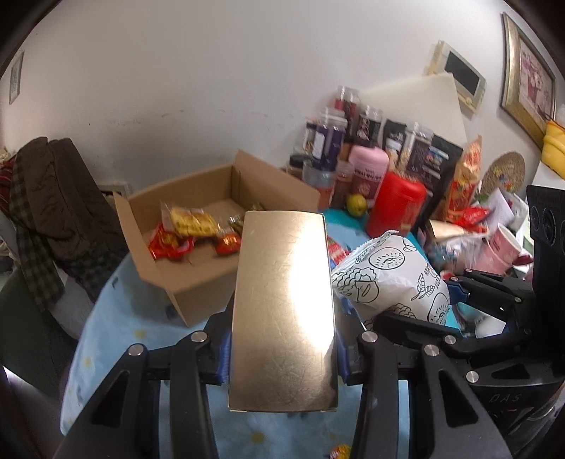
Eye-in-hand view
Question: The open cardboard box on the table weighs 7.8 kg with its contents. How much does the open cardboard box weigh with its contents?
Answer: It weighs 7.8 kg with its contents.

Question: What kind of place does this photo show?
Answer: It shows an indoor room with a cluttered table against a pale wall.

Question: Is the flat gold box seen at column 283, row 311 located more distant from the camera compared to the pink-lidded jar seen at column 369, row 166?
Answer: no

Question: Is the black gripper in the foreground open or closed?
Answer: I can't tell for certain whether the gripper is open or closed.

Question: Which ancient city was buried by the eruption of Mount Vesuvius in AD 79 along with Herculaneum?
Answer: Pompeii was buried by the eruption along with Herculaneum.

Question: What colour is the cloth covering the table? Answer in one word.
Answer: Blue

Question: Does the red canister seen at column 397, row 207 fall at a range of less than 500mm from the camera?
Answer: yes

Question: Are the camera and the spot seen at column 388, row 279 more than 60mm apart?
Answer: yes

